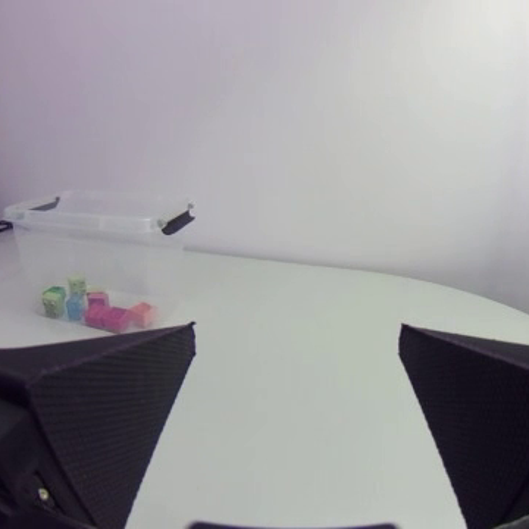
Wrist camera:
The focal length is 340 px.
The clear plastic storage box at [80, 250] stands 17.9 cm high.
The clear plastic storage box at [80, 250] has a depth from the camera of 38.0 cm.
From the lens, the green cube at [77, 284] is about 39.8 cm away.
